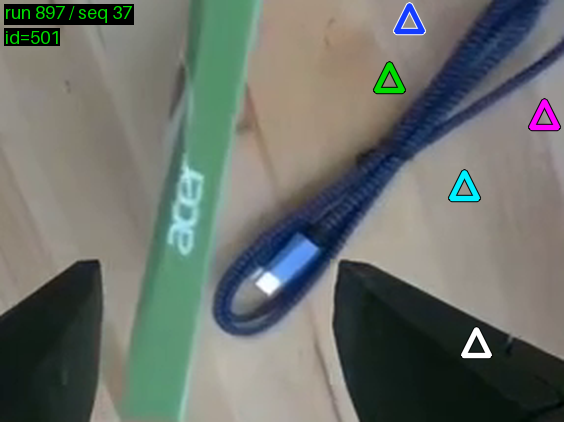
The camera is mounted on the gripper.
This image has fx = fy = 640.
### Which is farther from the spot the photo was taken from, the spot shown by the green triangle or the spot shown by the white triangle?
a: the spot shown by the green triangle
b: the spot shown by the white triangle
a

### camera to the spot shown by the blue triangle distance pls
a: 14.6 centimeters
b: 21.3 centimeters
b

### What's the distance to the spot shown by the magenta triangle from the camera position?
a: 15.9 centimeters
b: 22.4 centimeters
b

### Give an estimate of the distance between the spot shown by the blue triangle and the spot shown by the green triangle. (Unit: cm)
1.9 centimeters.

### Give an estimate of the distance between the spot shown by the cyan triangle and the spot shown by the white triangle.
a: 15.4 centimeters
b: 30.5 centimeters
a

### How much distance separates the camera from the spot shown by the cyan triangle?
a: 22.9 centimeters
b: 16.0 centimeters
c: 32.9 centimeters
a

